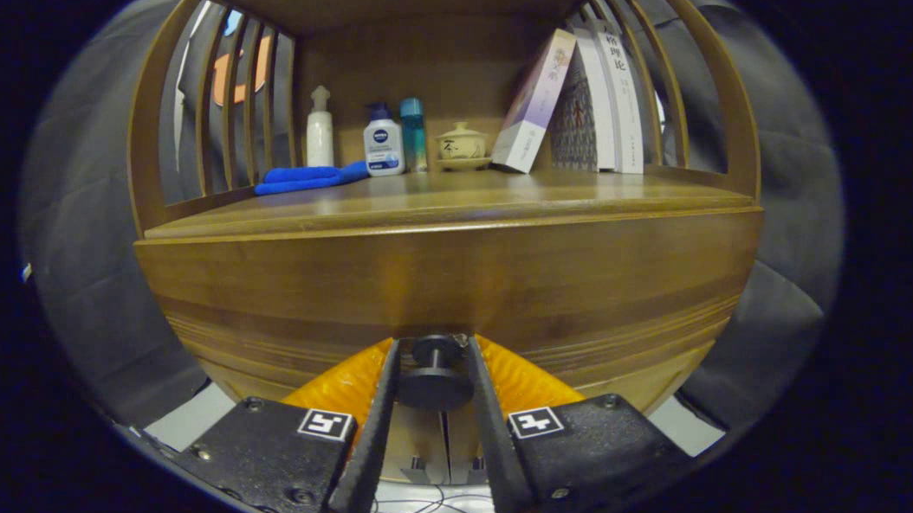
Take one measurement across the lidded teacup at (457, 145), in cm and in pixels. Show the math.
Physical size ≈ 7.0 cm
Edges: (438, 147), (487, 144)
Size in the image = √((487 − 438)² + (147 − 144)²) = 49 px
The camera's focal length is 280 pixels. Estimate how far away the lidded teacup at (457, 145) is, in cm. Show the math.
Depth = focal length × physical size / size in the image = 280 × 7.0 / 49 = 40.0 cm
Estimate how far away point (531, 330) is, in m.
0.13
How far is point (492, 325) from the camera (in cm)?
13.3
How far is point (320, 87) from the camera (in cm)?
39.6
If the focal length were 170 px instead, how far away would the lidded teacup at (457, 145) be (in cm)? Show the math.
Depth = focal length × physical size / size in the image = 170 × 7.0 / 49 = 24.3 cm
